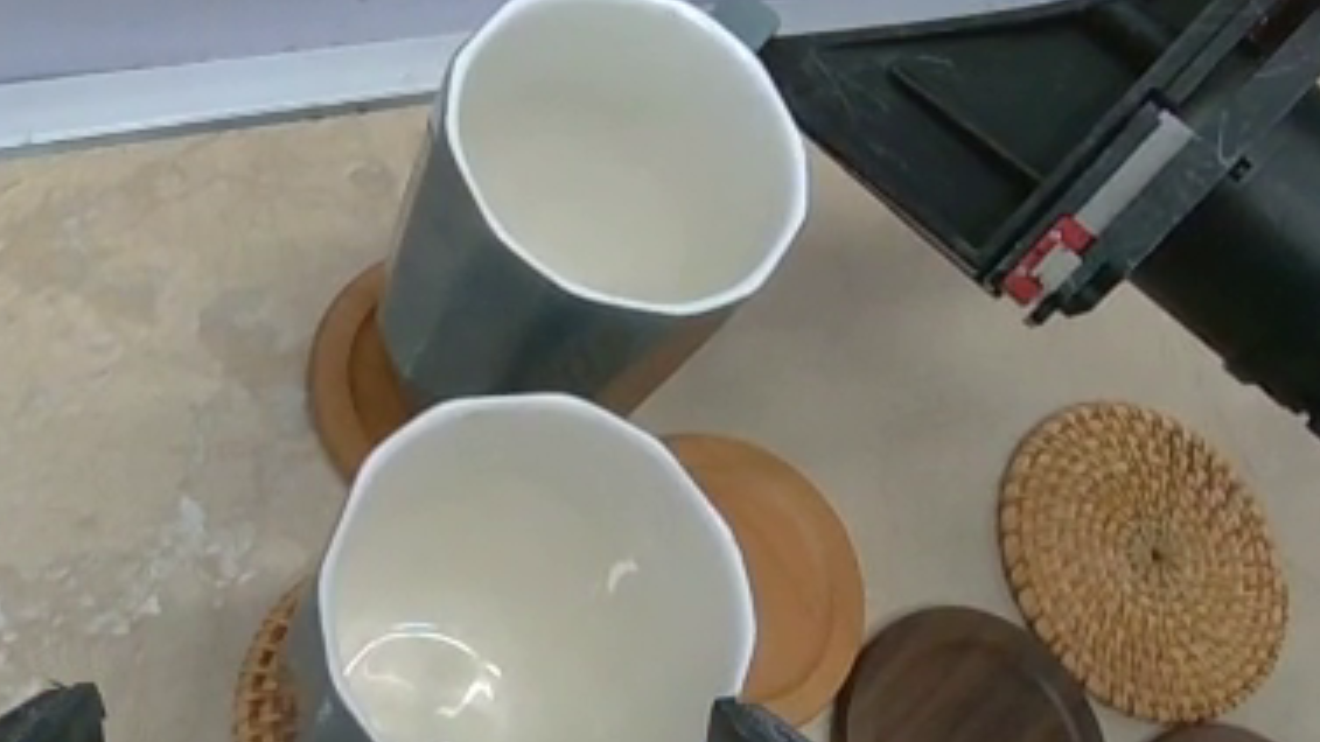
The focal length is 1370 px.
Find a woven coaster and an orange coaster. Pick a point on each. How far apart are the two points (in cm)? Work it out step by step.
Woven coaster: pixel (1136, 544), depth ≈ 43.7 cm
Orange coaster: pixel (800, 561), depth ≈ 40.0 cm
Offset across the image ≈ 11.8 cm
Depth offset = 43.7 - 40.0 = 3.7 cm
Total distance = sqrt(offset across the image^2 + depth offset^2) = sqrt(11.8^2 + 3.7^2) = 12.4 cm
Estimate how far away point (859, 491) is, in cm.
42.1
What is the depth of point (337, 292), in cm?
39.4
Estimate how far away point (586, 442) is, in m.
0.27
